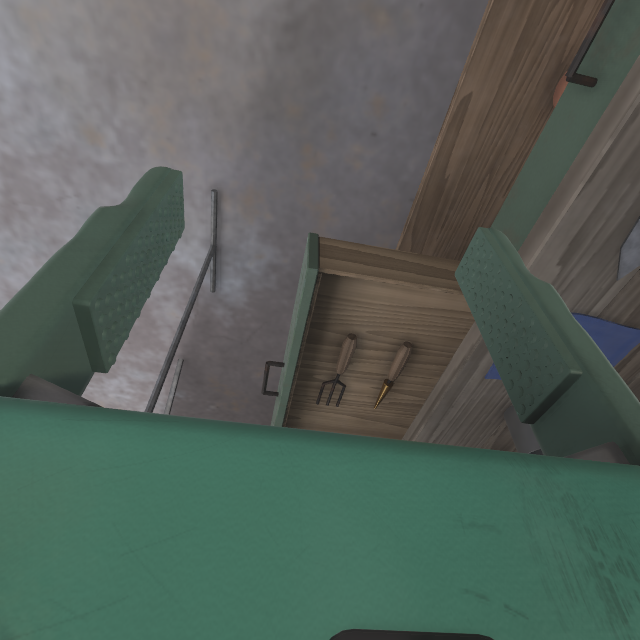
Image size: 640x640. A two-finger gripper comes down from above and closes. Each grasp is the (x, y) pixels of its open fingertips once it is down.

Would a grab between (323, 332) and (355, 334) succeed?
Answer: No

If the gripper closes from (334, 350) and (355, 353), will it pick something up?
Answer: Yes

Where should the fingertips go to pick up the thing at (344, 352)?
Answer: [[334, 350], [355, 352]]

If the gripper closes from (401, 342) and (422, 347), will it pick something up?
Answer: No

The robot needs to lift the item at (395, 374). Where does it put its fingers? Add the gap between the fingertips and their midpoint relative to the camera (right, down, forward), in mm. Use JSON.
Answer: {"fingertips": [[379, 377], [399, 381]], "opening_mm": 49, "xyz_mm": [161, 138, 901]}

